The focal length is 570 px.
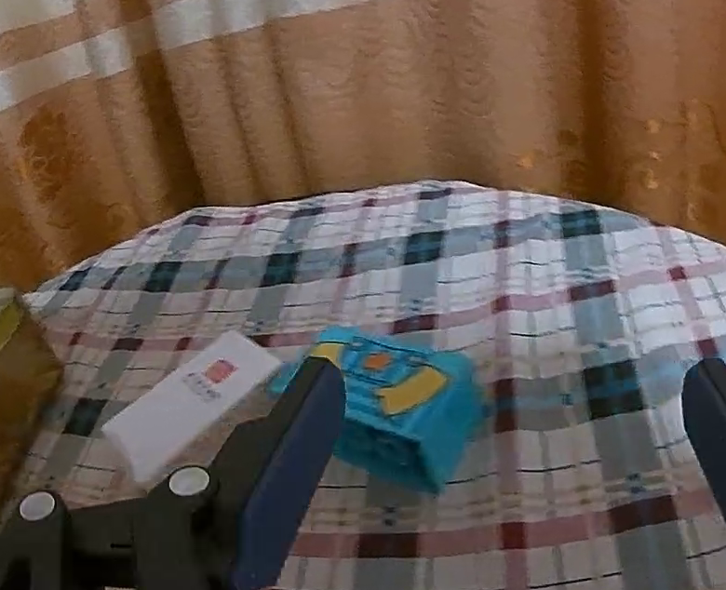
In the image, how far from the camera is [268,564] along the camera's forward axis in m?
0.081

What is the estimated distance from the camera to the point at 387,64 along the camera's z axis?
35.7 centimetres

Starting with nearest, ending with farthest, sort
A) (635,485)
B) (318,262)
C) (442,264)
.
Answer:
(635,485)
(442,264)
(318,262)

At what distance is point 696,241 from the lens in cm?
23.8

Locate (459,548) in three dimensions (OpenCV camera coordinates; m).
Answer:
(0.026, 0.082, 0.169)

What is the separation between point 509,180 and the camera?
0.356 meters

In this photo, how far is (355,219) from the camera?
0.336 meters

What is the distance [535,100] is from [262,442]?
29.8 centimetres

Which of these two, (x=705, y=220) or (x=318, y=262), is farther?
(x=705, y=220)

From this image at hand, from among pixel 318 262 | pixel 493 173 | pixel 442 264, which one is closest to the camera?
pixel 442 264

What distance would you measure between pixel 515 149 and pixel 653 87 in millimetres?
109

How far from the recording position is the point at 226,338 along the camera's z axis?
24.6 centimetres

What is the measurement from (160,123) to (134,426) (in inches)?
12.13

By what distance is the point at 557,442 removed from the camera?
0.615 feet

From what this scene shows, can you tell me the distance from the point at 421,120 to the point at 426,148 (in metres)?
0.021

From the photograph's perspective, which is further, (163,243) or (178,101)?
(178,101)

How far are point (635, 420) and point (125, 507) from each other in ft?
0.542

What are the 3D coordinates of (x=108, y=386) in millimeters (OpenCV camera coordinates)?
(-137, 51, 280)

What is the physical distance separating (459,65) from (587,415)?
23.8cm

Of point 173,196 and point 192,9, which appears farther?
point 173,196

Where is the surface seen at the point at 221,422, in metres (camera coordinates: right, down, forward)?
(-0.055, 0.049, 0.210)

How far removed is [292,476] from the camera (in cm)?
9.4

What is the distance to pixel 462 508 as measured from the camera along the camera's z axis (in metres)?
0.180
